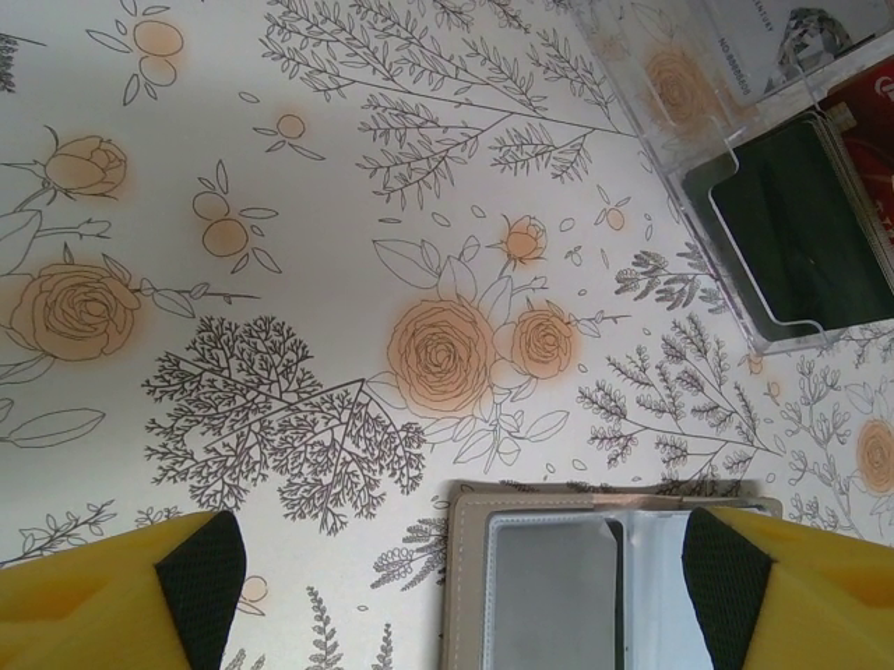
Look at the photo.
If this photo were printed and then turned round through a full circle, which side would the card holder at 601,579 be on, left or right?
right
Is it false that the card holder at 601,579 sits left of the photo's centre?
yes
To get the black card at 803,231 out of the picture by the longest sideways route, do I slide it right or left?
left
